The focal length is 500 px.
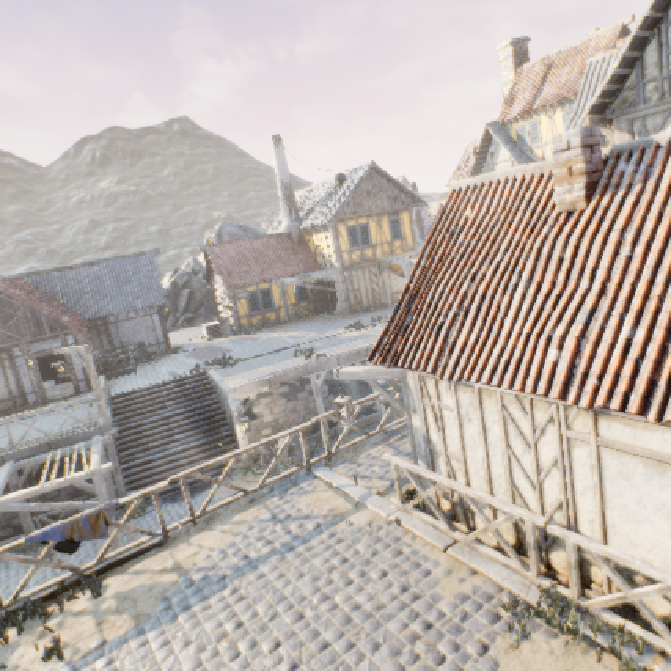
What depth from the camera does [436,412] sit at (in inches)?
343

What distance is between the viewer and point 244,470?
19898 millimetres

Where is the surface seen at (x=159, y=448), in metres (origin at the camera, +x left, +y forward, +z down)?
(7.26, 20.69, 4.62)

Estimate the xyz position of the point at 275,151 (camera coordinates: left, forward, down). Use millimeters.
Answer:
(4047, 33460, -12434)

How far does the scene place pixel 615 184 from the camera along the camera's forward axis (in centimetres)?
757

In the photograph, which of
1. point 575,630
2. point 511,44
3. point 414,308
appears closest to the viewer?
point 575,630

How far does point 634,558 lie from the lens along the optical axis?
6.11 meters

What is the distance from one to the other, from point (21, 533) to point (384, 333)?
15779 mm

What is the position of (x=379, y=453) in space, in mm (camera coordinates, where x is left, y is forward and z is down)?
(-1069, 12463, 2873)

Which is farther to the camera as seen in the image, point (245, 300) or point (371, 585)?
point (245, 300)

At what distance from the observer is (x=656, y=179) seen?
710 cm

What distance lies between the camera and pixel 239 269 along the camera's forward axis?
32050 millimetres

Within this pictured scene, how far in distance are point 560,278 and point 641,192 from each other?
5.31 feet

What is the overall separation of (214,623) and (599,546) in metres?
5.64

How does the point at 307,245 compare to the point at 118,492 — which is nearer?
the point at 118,492

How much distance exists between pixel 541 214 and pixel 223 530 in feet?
27.8

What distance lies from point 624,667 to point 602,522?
5.09 feet

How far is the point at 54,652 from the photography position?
770 centimetres

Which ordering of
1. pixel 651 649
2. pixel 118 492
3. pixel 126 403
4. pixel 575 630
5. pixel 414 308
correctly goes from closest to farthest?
1. pixel 651 649
2. pixel 575 630
3. pixel 414 308
4. pixel 118 492
5. pixel 126 403

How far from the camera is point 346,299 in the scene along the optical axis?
31453 millimetres

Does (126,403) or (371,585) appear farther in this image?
(126,403)

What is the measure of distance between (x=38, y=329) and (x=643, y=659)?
23.7 meters

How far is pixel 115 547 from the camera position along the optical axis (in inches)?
619
